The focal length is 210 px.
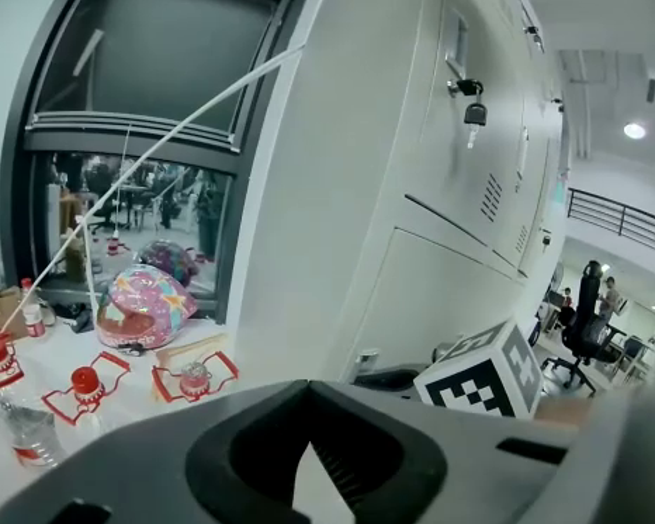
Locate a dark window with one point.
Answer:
(170, 47)

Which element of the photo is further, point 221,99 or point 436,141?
point 221,99

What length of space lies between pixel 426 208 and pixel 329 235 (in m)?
0.11

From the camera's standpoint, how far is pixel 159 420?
0.05 meters

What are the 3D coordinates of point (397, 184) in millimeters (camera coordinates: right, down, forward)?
(63, -69, 184)

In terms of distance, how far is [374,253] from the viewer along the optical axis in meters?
0.20

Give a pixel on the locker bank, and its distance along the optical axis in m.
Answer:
(422, 229), 0.221 m

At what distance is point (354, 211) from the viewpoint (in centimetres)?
20.4

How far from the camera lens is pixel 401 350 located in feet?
0.92

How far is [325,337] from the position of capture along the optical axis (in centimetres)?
21.6

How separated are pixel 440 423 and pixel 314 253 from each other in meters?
0.22

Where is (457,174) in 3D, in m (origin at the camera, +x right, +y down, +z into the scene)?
(0.154, -0.104, 0.227)

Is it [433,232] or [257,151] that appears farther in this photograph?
[257,151]

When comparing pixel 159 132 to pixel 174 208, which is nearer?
pixel 159 132

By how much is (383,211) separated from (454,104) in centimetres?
16.0

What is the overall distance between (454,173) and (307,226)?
194mm

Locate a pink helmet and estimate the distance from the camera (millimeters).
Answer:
(144, 305), 492 millimeters

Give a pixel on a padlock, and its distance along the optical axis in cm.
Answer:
[474,108], 17.2 cm

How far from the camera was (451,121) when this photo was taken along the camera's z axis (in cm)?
19.7

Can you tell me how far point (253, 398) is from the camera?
78 mm

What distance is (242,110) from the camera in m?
0.65
